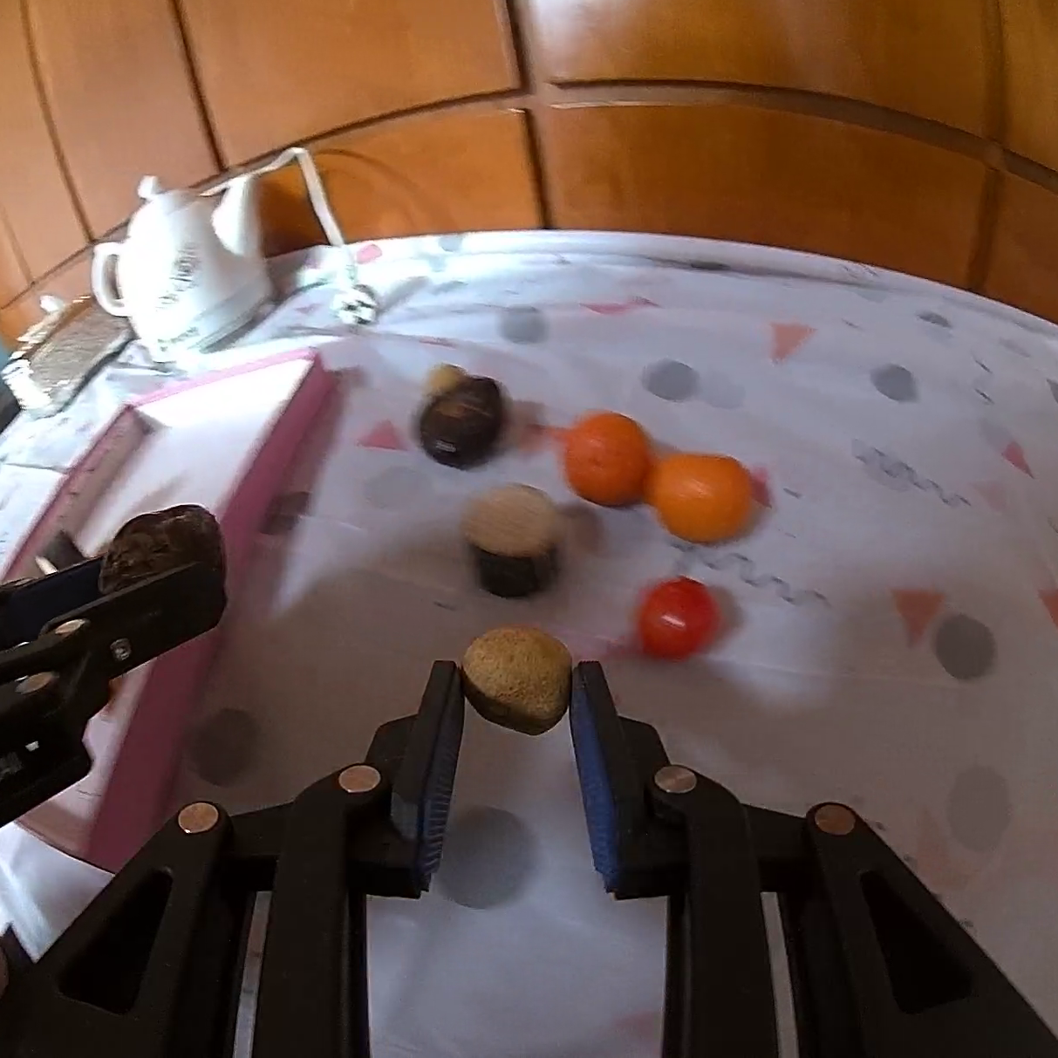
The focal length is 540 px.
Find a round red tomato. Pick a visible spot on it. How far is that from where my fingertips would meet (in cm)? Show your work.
Where the fingertips would meet: at (518, 679), depth ≈ 12.9 cm
Round red tomato: at (679, 615), depth ≈ 16.2 cm
Ahead = object depth - fingertip depth = 16.2 - 12.9 = 3.3 cm
Right of the fingertips ≈ 5.1 cm
Down from the fingertips ≈ -1.0 cm
Total distance = sqrt(ahead^2 + right^2 + down^2) = sqrt(3.3^2 + 5.1^2 + (-1.0)^2) = 6.2 cm
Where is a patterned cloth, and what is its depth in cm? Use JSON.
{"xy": [974, 587], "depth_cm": 16.6}
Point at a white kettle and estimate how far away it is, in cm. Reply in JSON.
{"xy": [189, 272], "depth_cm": 38.1}
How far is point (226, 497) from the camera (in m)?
0.21
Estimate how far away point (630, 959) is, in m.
0.11
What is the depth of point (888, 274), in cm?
31.5
